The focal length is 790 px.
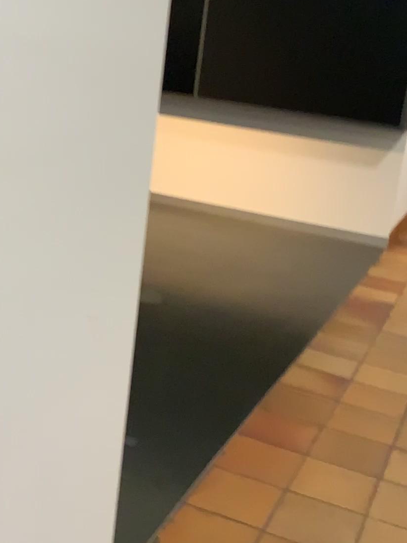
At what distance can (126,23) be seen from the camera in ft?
4.65

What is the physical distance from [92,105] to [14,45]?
0.89 ft

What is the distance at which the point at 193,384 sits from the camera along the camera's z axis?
3.10m

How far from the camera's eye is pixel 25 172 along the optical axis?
4.00 feet

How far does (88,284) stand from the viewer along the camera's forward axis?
1521 mm

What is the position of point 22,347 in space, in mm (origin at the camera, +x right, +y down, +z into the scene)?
(-304, 127, 1321)

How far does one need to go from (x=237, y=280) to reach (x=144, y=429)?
5.70ft

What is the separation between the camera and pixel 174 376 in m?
3.14

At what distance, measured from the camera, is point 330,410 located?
3.01 m

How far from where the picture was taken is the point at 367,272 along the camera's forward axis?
4.76 meters

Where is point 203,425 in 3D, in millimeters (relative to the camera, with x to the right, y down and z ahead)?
(2, 538, 2799)

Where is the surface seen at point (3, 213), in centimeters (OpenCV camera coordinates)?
(-30, -9, 119)

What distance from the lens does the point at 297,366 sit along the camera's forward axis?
133 inches

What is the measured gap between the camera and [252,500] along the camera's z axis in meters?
2.38
